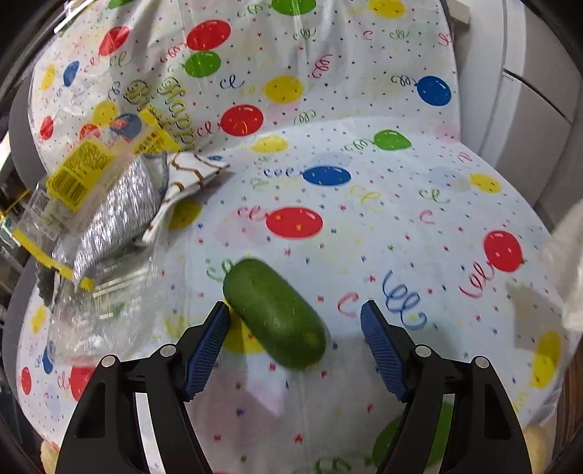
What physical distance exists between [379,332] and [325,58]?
0.283 metres

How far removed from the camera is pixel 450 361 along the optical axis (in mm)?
63

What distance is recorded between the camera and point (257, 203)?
183 mm

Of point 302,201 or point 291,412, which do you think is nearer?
point 291,412

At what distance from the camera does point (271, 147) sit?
254 mm

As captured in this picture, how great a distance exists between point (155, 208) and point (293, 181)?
0.123 meters

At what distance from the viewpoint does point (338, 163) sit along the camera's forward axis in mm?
219

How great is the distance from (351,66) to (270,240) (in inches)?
9.35

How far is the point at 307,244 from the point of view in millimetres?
153

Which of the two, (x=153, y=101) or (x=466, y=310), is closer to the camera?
(x=466, y=310)

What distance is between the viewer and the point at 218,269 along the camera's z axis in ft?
0.463

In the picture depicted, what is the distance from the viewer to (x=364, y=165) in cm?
21.3

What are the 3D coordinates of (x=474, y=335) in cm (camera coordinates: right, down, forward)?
(11.1, 5.3, 9.7)

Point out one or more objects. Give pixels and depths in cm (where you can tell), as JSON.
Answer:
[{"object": "clear plastic tray", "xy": [106, 314]}, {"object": "patterned paper wrapper", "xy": [190, 175], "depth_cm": 17.4}, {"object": "green cucumber", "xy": [275, 312], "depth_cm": 9.8}, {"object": "silver scourer", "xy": [109, 215], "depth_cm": 12.4}, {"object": "chair seat", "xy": [364, 226], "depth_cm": 16.0}]

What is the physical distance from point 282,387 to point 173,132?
0.296 meters

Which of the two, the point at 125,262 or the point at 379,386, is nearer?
the point at 379,386

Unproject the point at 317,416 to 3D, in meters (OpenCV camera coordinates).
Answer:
(0.012, 0.082, 0.086)

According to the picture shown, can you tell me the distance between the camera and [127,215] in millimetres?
127
